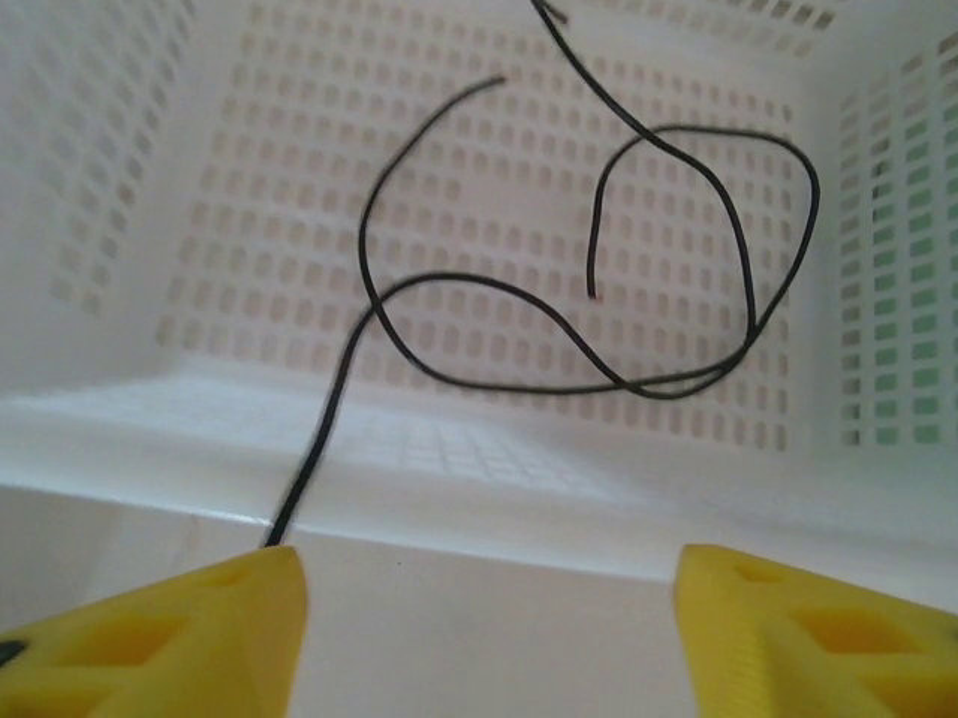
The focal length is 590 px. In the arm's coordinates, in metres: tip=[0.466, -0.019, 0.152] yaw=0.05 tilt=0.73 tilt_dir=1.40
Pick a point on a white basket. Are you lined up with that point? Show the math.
White basket: pixel (195, 145)
Where the gripper would land if lowered vertically: (465, 565)
Gap right in the picture ≈ -0.092 m
Gap up in the picture ≈ 0.150 m
Picture right, in the arm's axes = (cos(yaw), sin(yaw)) = (cos(0.05), sin(0.05)) = (0.999, 0.050)
Picture up, in the arm's axes = (-sin(yaw), cos(yaw)) = (-0.050, 0.999)
Move = gap right × picture right + gap up × picture up = -0.092 × (0.999, 0.050) + 0.150 × (-0.050, 0.999) = (-0.099, 0.145) m
Goal = tip + move = (0.466, -0.019) + (-0.099, 0.145) = (0.367, 0.126) m
Length of the move = √((-0.099)² + 0.145²) = 0.176 m
Lined up (within 0.02 m)? 0.176 ≥ 0.02, so no
